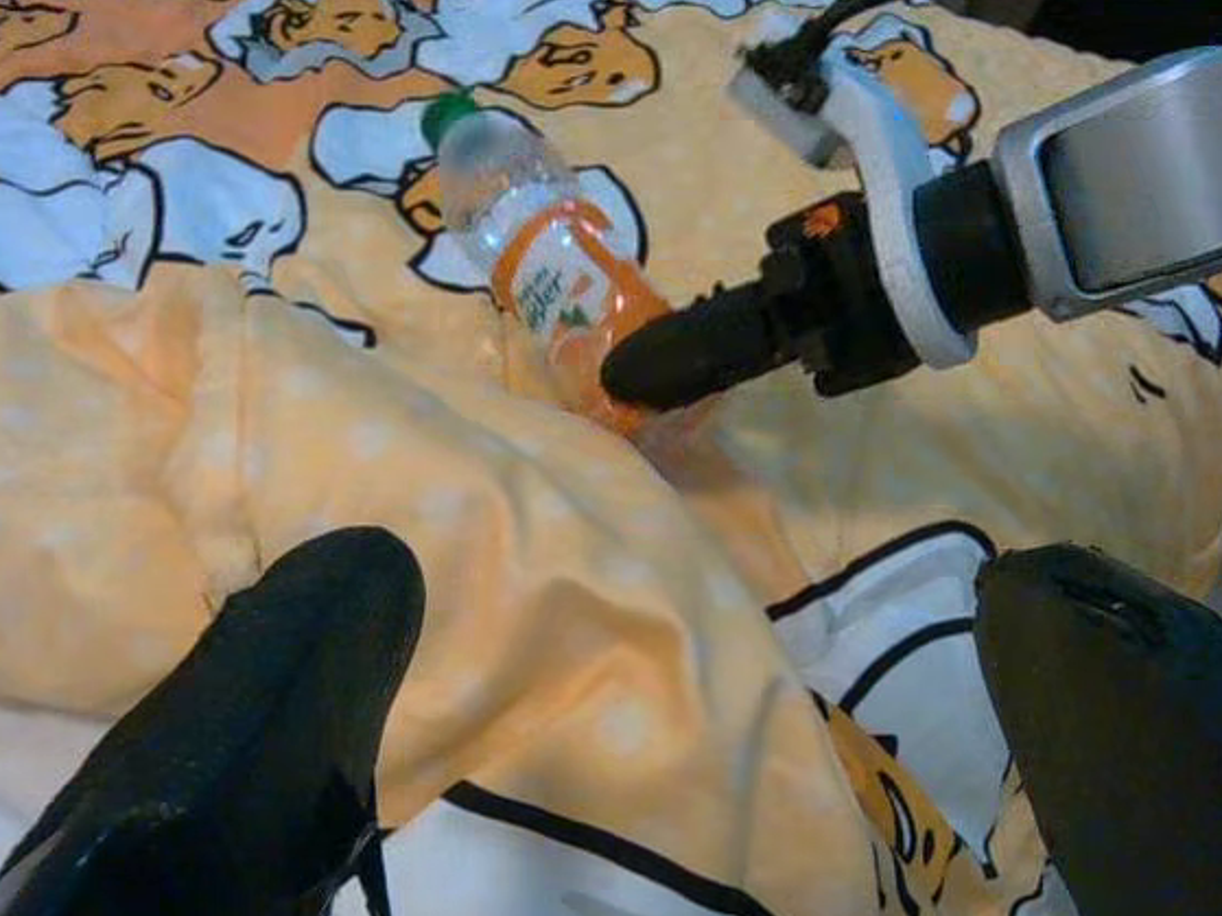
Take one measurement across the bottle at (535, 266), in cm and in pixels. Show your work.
True size ≈ 5.2 cm
Opposite edges: (494, 294), (607, 219)
Size in pixels = sqrt((607 - 494)^2 + (294 - 219)^2) = 136 px
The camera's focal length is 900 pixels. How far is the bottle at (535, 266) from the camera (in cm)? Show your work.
Depth = focal length * true size / size in pixels = 900 * 5.2 / 136 = 34.4 cm
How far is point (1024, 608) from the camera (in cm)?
9.2
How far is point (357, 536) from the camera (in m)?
0.096
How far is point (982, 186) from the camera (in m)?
0.228
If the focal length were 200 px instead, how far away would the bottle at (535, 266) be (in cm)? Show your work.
Depth = focal length * true size / size in pixels = 200 * 5.2 / 136 = 7.6 cm
